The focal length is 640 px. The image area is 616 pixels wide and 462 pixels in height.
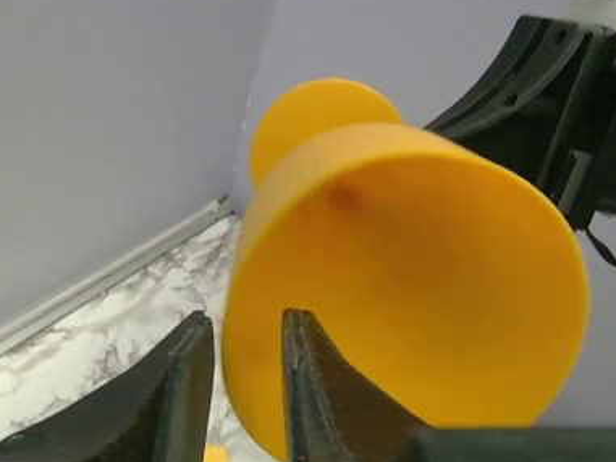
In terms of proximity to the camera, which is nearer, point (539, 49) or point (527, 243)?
point (527, 243)

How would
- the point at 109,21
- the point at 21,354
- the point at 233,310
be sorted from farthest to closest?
1. the point at 21,354
2. the point at 109,21
3. the point at 233,310

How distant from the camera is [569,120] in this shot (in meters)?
0.284

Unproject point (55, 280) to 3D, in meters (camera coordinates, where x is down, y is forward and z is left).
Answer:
(0.063, 0.790, 0.321)

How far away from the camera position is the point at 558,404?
885mm

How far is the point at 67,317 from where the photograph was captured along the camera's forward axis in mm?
776

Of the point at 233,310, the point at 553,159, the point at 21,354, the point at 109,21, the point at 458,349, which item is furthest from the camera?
the point at 21,354

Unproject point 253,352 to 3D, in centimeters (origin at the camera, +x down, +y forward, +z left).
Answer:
(3.1, 15.8, 1.4)

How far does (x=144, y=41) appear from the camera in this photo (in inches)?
27.22

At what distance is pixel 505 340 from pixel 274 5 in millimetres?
775

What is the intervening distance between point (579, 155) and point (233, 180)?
79.6 cm

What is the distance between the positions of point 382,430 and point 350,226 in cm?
12.0

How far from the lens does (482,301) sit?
0.171 m

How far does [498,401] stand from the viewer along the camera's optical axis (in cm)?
16.5

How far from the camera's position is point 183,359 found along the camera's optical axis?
0.360 feet

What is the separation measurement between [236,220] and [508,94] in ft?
2.431

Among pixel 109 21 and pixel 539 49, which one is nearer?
pixel 539 49

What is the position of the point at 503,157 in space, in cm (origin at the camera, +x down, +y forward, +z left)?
(-3.4, 29.7, -9.0)

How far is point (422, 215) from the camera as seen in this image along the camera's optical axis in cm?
17.9

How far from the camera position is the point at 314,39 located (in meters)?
0.849

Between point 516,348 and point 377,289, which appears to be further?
point 377,289

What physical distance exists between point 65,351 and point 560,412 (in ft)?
2.183

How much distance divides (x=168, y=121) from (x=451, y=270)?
0.687 metres
